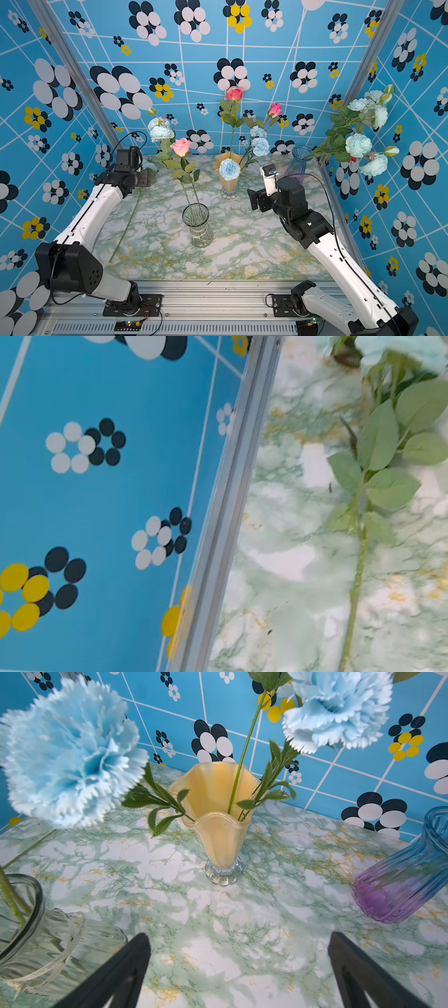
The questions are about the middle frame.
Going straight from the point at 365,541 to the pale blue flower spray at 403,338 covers 15.1 centimeters.
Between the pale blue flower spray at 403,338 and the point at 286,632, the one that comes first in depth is the pale blue flower spray at 403,338.
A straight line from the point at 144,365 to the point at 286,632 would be 24.7 centimeters long.
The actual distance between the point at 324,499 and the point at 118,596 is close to 19.0 centimeters.
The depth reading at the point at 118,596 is 39.0 centimeters.
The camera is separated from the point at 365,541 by 30.9 centimeters.
